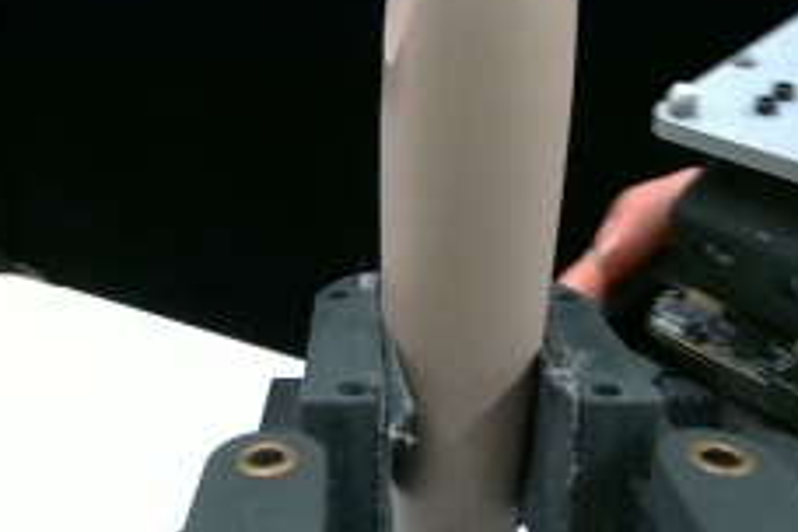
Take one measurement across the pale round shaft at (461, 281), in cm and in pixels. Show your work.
Actual size: about 1.9 cm
Edge pixels: (382, 278), (546, 285)
Apparent size = sqrt((546 - 382)^2 + (285 - 278)^2) = 164 px
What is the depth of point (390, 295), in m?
0.09
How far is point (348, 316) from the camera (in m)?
0.10
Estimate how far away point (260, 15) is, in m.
1.17
